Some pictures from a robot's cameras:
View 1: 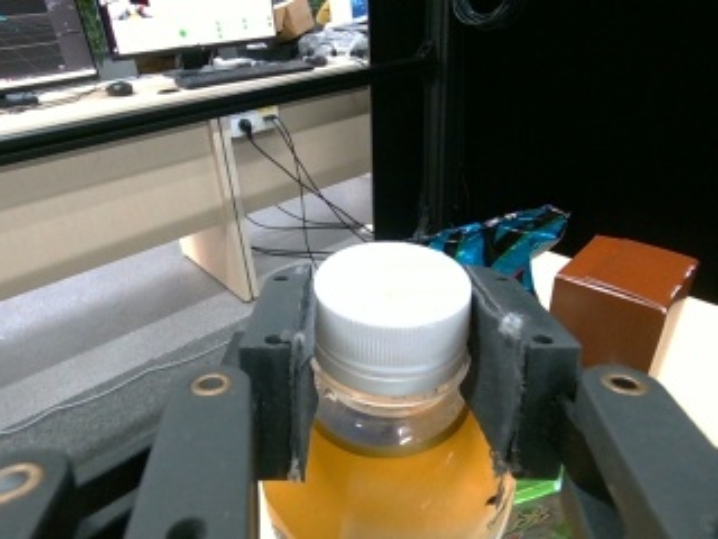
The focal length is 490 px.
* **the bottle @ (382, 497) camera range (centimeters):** 9
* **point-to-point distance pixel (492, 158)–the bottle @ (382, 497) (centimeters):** 137
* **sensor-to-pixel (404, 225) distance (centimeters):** 156
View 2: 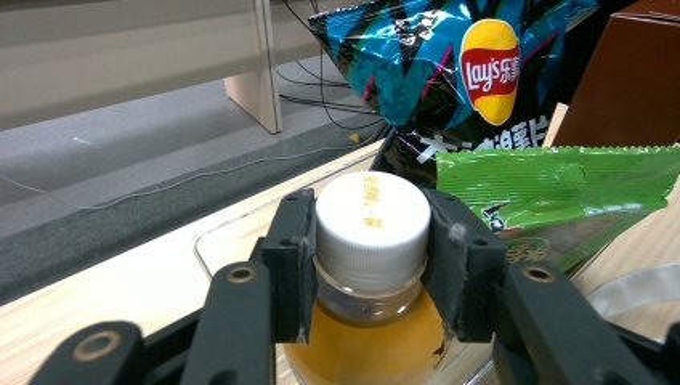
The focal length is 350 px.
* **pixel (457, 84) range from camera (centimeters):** 18
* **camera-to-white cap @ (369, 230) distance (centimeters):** 8
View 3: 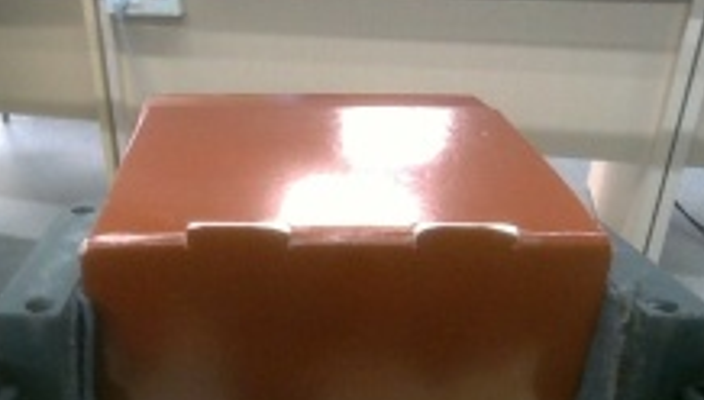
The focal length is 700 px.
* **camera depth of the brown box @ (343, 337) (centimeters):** 8
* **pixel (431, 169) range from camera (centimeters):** 9
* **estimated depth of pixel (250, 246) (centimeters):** 7
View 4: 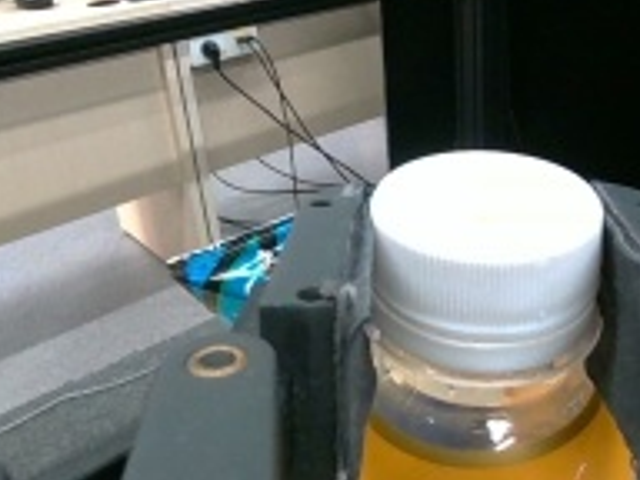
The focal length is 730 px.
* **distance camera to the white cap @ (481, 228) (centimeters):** 8
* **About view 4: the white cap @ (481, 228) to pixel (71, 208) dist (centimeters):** 163
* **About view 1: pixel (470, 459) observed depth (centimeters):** 9
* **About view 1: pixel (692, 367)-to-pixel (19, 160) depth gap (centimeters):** 32
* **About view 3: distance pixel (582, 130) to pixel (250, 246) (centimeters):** 150
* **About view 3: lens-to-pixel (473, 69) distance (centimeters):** 145
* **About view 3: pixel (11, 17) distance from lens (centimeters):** 149
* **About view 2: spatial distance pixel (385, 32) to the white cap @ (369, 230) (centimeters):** 13
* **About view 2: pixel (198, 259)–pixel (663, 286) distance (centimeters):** 32
